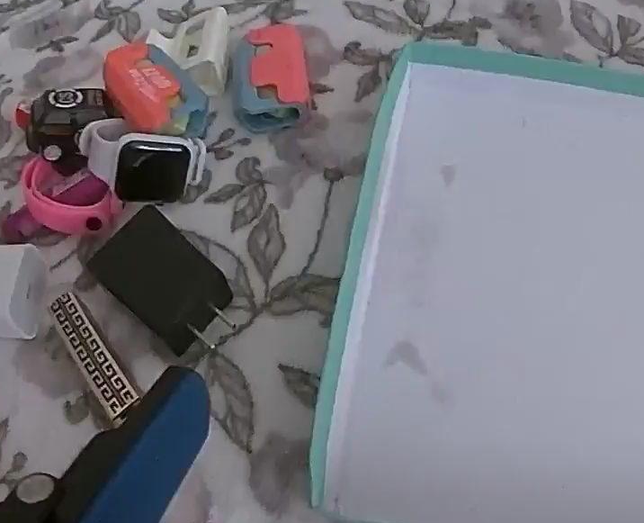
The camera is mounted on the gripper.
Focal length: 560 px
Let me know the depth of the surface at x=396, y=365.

0.22 m

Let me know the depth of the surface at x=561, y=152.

0.26 m

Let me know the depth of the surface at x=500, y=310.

0.23 m

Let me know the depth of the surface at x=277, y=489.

0.20 m

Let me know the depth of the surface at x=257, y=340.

0.24 m

